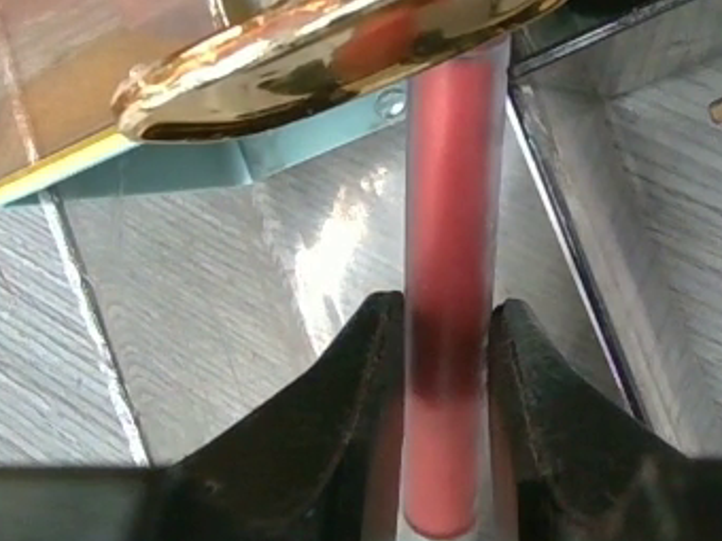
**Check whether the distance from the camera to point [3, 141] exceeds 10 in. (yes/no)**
no

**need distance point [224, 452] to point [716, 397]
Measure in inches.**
~4.7 in

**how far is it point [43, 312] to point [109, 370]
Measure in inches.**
~0.9 in

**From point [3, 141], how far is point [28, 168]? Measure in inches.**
~0.6 in

